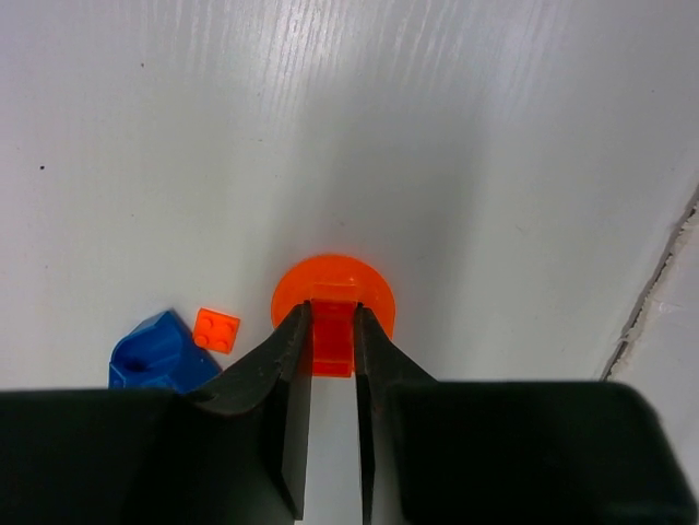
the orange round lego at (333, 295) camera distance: 15 cm.
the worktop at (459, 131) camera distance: 14 cm.
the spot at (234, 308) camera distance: 17 cm.
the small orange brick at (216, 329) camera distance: 17 cm.
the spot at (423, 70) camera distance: 14 cm.
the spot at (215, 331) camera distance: 17 cm.
